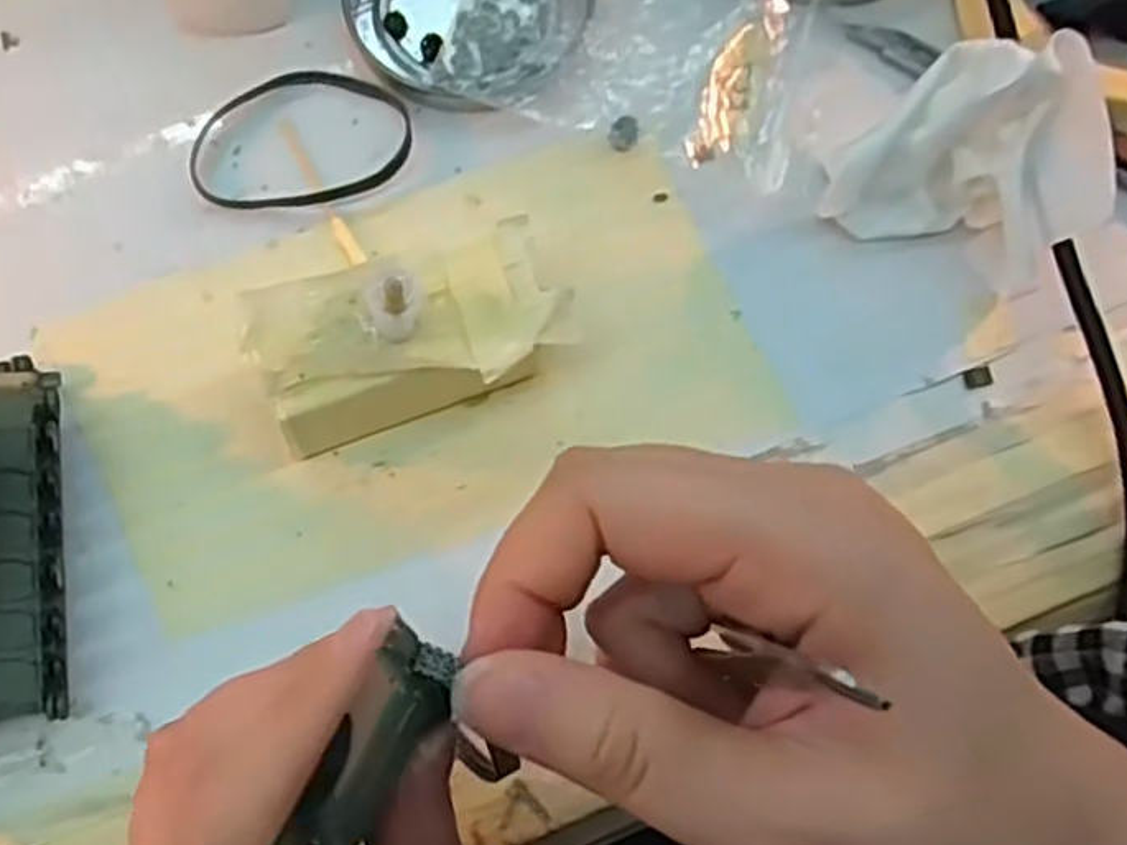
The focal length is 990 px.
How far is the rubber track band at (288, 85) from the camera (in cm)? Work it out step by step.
Opposite edges: (191, 147), (413, 131)
Physical size ~ 7.0 cm
Size in pixels = sqrt((413 - 191)**2 + (147 - 131)**2) = 223 px
Distance = focal length * physical size / size in pixels = 990 * 7.0 / 223 = 31.1 cm
